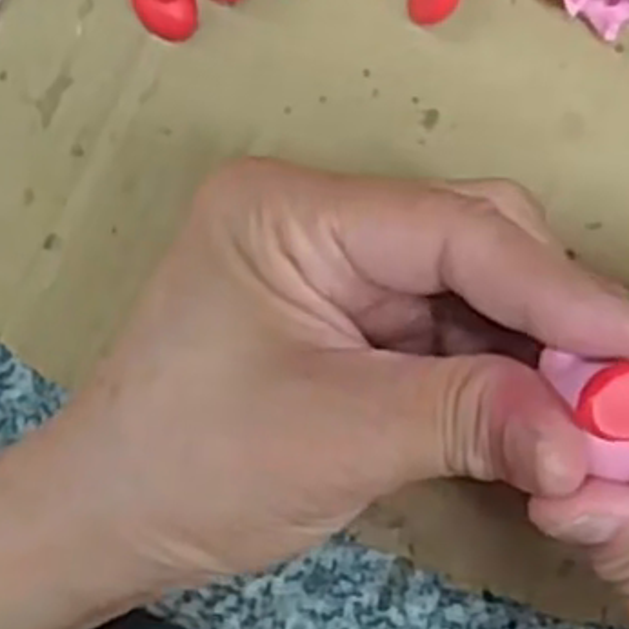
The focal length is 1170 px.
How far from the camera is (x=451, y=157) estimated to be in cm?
27.9

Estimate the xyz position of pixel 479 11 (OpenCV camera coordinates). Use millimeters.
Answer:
(39, -72, 276)

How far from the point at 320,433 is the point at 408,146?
93mm

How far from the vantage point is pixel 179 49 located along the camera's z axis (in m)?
0.27

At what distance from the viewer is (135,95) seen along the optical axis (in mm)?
269

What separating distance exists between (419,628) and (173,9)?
0.16 metres

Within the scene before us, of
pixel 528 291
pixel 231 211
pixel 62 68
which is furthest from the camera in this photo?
pixel 62 68

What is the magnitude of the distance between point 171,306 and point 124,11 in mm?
83

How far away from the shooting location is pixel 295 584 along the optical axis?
0.931 ft

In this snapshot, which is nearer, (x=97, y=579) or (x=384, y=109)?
(x=97, y=579)

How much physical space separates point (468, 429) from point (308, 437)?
29 millimetres

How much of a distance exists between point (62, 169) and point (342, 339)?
3.46 inches

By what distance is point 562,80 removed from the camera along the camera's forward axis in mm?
281

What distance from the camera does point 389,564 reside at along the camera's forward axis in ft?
0.94

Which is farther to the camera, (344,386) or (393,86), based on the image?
(393,86)

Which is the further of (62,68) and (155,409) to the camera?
(62,68)

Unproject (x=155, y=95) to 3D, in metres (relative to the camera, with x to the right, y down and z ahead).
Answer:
(-0.036, -0.050, 0.270)

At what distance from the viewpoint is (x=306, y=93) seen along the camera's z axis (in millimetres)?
273

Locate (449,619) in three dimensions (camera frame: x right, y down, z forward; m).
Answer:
(0.033, 0.075, 0.289)

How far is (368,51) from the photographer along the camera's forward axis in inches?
10.79

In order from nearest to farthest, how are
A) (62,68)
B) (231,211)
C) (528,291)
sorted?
1. (528,291)
2. (231,211)
3. (62,68)

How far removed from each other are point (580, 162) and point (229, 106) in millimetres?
86

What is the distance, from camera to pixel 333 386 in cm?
21.3
